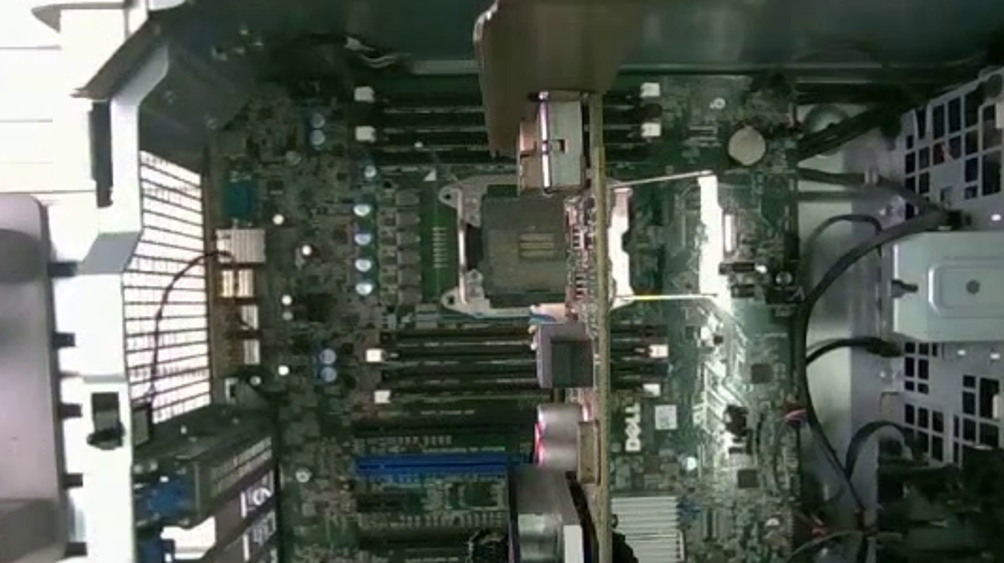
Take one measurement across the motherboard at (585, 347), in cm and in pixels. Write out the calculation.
Actual size ≈ 29.6 cm
Edges: (231, 349), (789, 347)
Apparent size = √((789 − 231)² + (349 − 347)²) = 558 px
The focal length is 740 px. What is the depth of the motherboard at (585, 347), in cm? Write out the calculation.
Distance = focal length × actual size ÷ apparent size = 740 × 29.6 ÷ 558 = 39.3 cm
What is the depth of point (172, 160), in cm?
31.9
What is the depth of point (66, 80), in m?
0.247
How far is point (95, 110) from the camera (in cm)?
25.8
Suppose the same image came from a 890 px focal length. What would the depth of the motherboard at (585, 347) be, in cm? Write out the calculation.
Distance = focal length × actual size ÷ apparent size = 890 × 29.6 ÷ 558 = 47.2 cm
